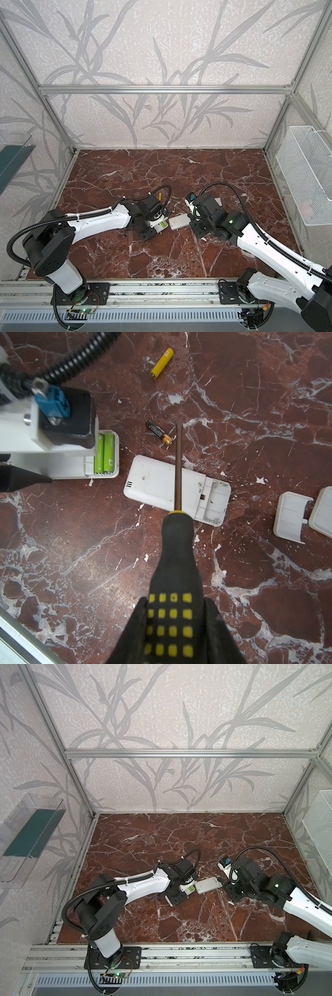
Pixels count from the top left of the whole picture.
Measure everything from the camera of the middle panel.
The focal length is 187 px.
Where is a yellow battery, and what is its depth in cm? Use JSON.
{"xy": [162, 363], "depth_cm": 26.0}
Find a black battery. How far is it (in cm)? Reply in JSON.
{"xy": [159, 432], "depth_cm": 24.6}
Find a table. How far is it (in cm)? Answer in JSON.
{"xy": [317, 418], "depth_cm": 25.7}
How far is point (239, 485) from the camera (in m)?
0.248
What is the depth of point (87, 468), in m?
0.225
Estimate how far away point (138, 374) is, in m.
0.268
